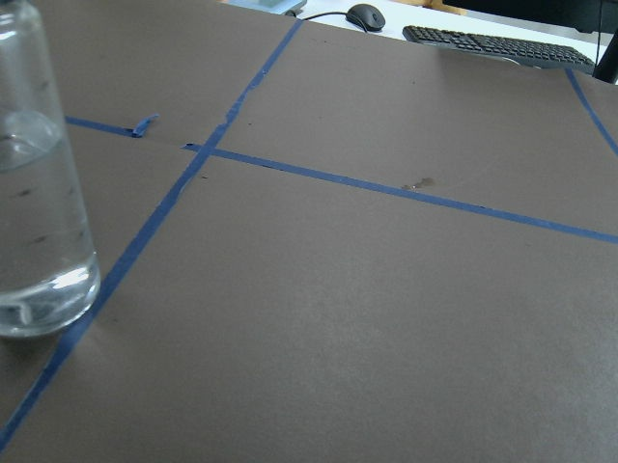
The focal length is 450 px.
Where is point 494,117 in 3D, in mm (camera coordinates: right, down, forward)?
(209, -128, 506)

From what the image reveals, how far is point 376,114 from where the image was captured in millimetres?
467

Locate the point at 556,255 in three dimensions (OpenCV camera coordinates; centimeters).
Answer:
(18.5, 1.9, 33.4)

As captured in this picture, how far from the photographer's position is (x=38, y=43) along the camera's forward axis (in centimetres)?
16.2

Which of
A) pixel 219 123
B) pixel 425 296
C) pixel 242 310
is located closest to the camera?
pixel 242 310

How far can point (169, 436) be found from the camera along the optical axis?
196 mm

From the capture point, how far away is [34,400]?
199 millimetres

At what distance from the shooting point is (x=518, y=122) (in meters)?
0.504

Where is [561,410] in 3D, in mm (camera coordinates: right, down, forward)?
(133, 95, 235)

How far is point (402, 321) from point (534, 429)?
85 millimetres

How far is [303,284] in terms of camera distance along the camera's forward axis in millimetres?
275

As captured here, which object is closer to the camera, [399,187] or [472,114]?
[399,187]

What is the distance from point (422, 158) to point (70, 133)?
0.990 feet

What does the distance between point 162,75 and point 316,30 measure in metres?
0.277

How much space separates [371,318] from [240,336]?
0.076 meters

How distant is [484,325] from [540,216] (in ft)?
0.483

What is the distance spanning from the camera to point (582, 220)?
0.374m

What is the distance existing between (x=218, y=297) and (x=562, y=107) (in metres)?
0.515

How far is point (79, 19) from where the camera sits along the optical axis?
54.3cm

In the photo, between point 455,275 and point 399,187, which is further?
point 399,187

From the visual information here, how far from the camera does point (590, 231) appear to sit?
1.198ft

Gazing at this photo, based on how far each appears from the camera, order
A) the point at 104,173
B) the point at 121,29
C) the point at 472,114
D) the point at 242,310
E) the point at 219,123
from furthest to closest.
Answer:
the point at 121,29 > the point at 472,114 > the point at 219,123 > the point at 104,173 > the point at 242,310

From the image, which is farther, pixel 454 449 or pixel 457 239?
pixel 457 239
